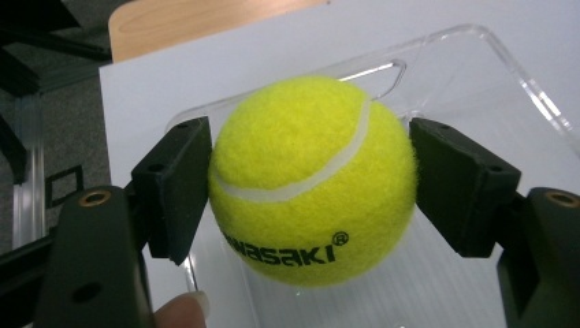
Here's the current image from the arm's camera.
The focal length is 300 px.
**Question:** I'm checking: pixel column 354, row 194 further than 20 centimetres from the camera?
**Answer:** no

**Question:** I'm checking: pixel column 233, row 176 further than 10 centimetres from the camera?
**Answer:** no

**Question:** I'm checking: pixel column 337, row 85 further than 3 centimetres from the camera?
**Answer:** yes

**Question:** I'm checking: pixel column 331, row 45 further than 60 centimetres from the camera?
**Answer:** no

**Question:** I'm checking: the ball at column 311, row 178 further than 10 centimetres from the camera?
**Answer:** no

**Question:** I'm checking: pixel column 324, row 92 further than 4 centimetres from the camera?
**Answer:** yes

